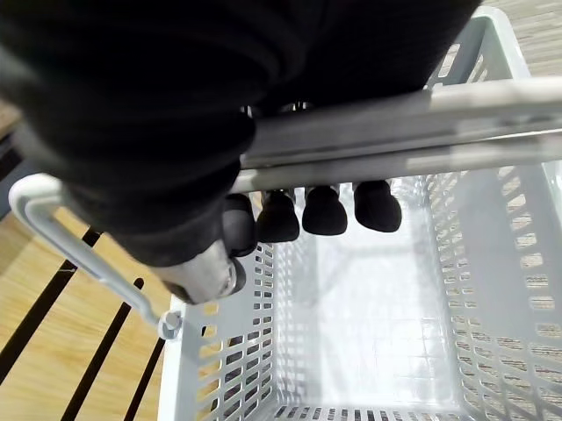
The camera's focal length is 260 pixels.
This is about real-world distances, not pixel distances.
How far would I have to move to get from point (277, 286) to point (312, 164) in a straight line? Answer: 274 millimetres
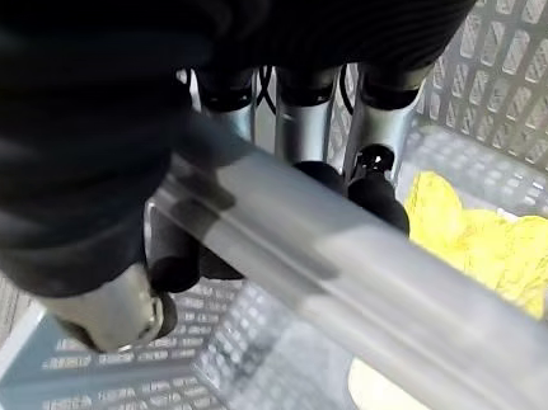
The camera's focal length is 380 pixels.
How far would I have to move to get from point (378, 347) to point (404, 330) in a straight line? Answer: 6 millimetres
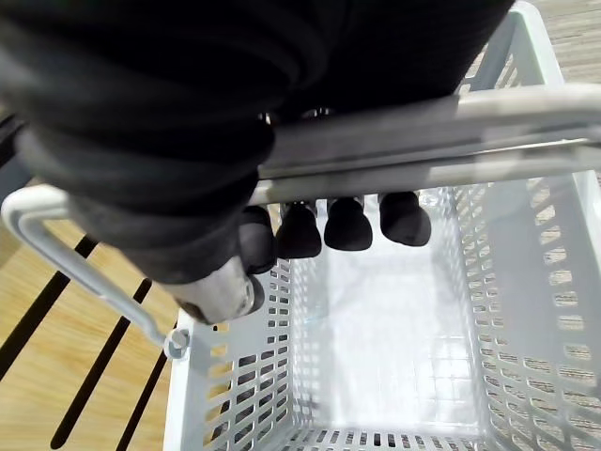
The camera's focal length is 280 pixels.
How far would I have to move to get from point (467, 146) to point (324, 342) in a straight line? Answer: 304 millimetres
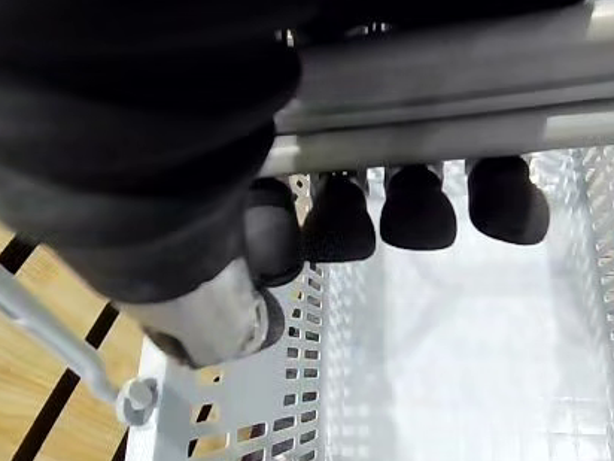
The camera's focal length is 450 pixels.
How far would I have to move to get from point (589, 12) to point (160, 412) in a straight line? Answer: 185 millimetres
